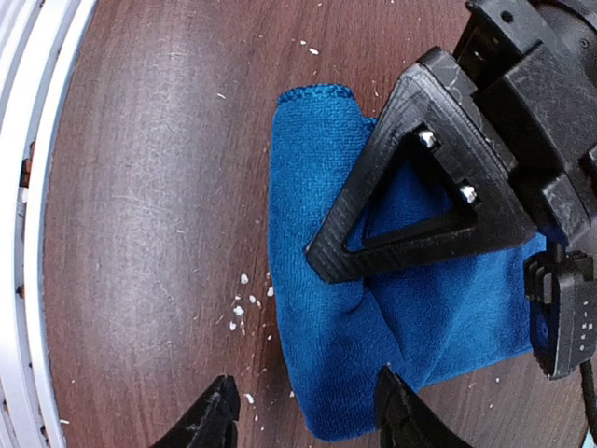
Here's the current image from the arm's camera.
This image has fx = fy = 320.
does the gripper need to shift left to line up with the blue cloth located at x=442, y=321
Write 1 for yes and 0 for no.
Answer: 0
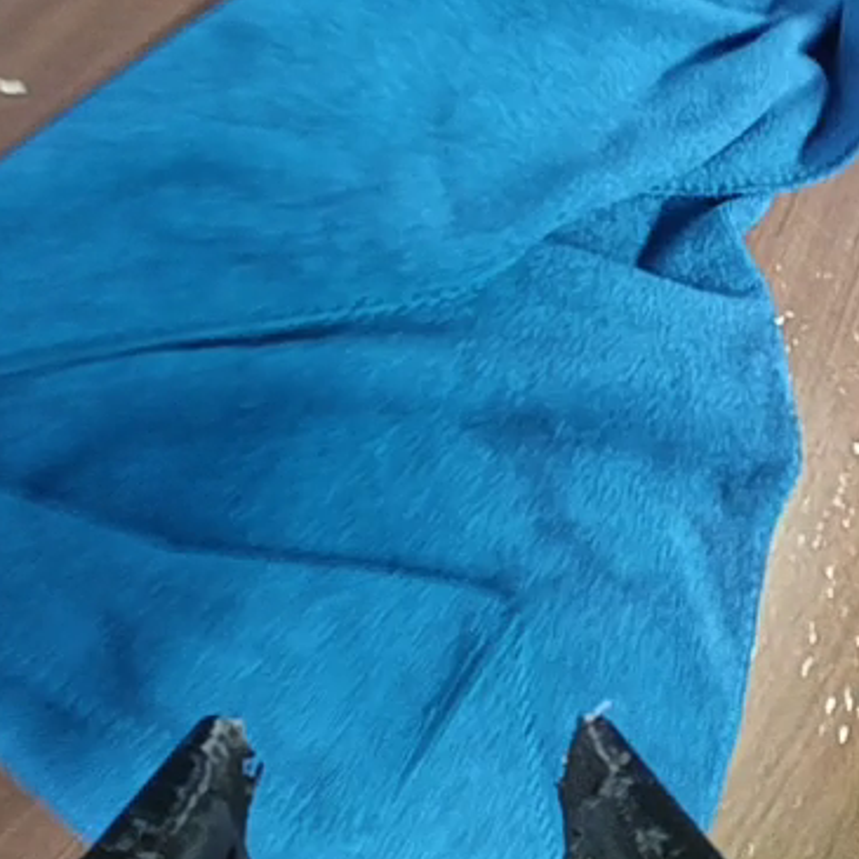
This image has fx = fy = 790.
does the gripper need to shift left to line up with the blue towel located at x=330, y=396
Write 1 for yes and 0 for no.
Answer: 1
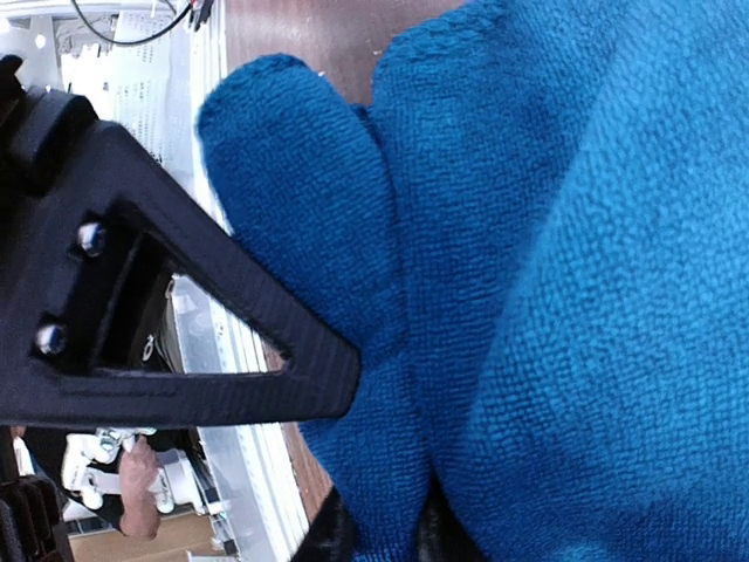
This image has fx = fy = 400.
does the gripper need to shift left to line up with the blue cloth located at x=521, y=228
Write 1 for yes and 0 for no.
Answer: 0
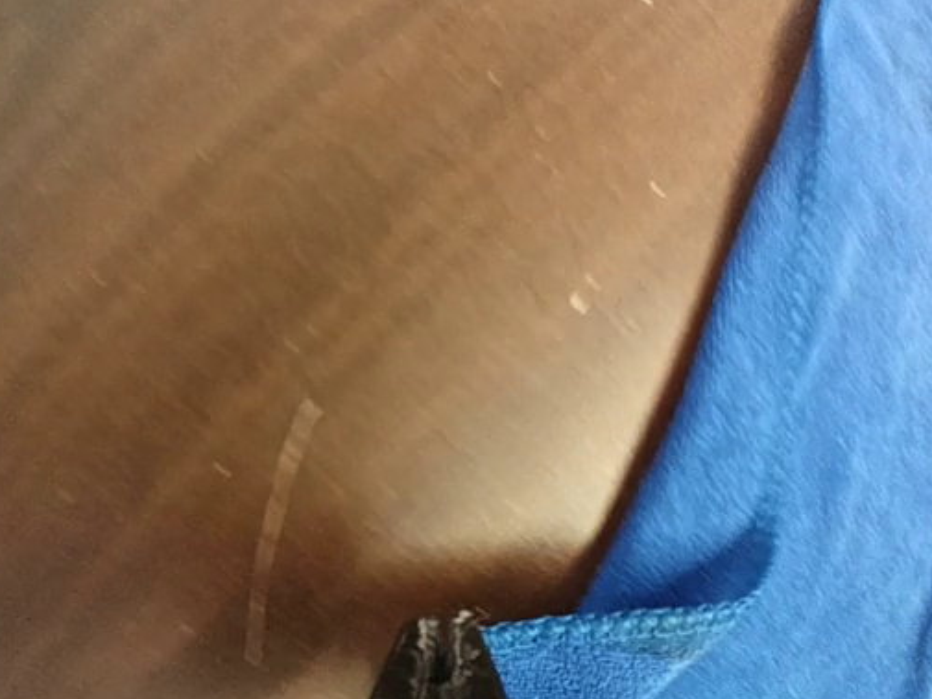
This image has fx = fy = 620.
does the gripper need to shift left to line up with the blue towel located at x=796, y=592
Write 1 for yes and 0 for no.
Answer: 0
